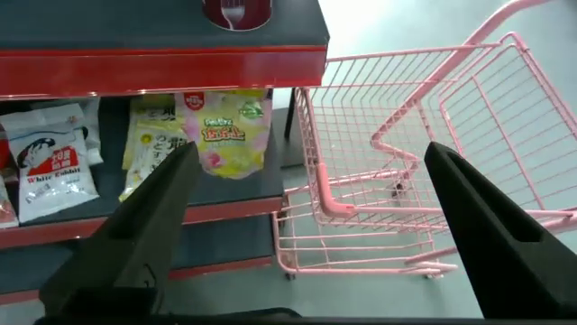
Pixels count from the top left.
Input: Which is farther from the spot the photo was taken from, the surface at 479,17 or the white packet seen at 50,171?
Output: the surface at 479,17
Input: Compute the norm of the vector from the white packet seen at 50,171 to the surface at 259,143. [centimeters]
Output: 40.7 cm
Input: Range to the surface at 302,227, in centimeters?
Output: 110.5 cm
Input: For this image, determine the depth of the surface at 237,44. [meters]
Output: 0.262 m
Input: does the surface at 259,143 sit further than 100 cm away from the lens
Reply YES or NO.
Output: NO
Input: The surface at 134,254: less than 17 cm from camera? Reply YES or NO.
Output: YES
